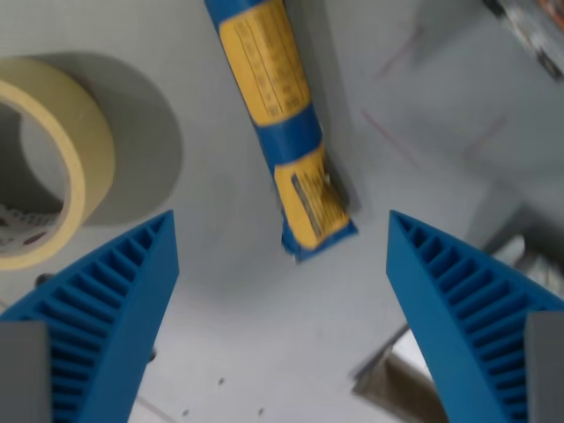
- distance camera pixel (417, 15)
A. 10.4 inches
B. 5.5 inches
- A
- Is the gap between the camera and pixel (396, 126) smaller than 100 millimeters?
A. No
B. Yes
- A
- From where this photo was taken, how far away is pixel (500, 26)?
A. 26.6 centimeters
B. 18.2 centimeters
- A
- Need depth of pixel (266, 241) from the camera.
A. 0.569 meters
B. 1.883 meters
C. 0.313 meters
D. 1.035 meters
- C
